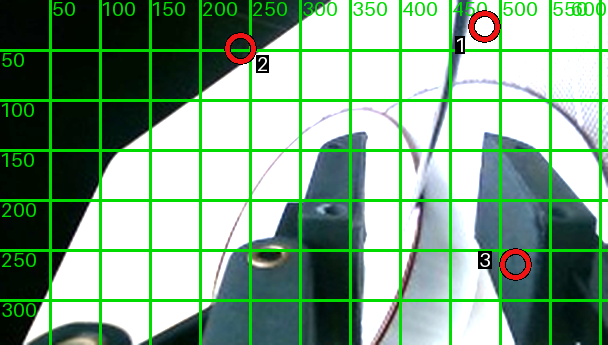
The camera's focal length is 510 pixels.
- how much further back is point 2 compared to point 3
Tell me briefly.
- My estimate is 61.4 in.
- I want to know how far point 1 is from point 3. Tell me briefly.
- roughly 9.1 in
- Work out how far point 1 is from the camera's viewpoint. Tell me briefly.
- About 11.0 in.
